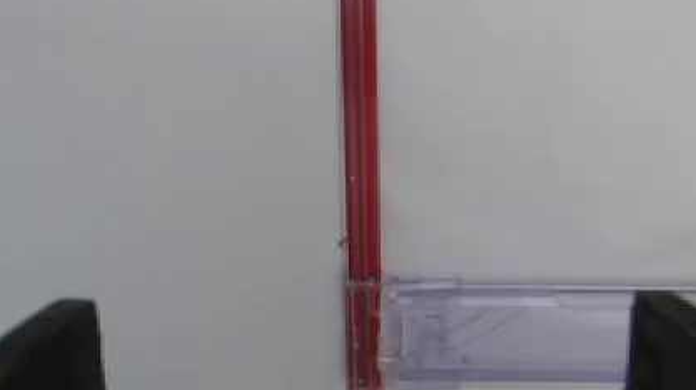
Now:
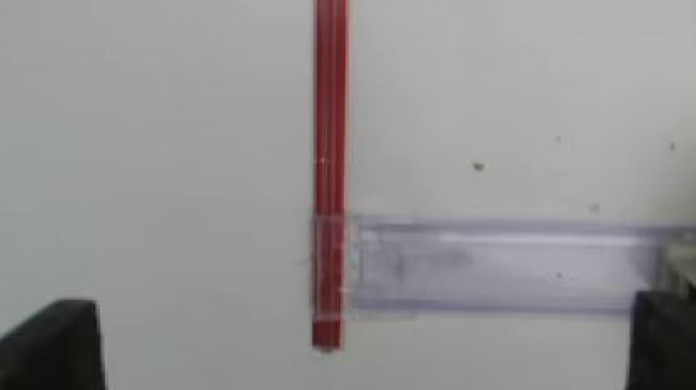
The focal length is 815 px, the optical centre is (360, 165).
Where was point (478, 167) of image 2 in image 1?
out of view
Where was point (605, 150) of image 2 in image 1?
out of view
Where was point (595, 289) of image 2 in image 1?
out of view
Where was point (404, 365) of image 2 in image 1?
out of view
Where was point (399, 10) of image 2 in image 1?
out of view
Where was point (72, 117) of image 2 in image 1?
out of view
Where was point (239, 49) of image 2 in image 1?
out of view
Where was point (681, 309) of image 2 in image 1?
on the gripper
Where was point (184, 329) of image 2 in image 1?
out of view
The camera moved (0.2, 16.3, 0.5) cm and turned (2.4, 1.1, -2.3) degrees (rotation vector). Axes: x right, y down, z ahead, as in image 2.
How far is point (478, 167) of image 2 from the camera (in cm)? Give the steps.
In image 1: out of view, so can't triangulate
Estimated depth: about 28.3 cm
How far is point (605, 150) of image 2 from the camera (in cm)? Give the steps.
In image 1: out of view, so can't triangulate
Estimated depth: about 27.9 cm
